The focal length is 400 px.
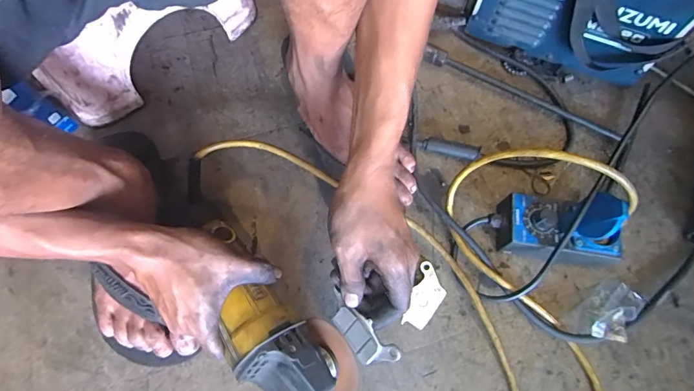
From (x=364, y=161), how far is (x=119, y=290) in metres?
0.26

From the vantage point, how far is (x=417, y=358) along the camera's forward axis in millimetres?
415

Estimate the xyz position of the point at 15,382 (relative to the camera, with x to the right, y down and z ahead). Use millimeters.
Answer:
(-334, 188, 398)

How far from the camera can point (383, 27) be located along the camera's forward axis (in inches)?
11.94

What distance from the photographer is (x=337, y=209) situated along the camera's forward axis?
0.32 metres

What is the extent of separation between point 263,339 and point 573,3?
512mm

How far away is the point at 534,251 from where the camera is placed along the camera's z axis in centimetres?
43.1

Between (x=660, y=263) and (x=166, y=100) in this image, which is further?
(x=166, y=100)

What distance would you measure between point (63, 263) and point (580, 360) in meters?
0.57

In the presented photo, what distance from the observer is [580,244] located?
41.6 cm

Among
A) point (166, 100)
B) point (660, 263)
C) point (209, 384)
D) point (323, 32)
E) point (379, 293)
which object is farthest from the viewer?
point (166, 100)

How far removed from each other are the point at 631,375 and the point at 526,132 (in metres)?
0.30

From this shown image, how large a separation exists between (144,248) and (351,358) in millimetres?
204

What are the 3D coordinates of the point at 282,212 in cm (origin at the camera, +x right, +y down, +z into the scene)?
(-7.8, 2.0, 47.3)

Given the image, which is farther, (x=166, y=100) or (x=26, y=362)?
(x=166, y=100)

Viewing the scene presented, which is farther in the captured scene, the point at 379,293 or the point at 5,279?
the point at 5,279

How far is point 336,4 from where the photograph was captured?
0.27 meters

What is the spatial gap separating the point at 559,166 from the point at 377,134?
325 mm

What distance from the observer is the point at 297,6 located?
275 millimetres

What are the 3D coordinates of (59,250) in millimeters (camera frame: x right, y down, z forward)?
(-216, 41, 297)

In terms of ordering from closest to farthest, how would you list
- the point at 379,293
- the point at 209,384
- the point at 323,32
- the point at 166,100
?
the point at 323,32 → the point at 379,293 → the point at 209,384 → the point at 166,100

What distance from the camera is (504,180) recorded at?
0.50m

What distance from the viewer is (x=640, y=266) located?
459mm
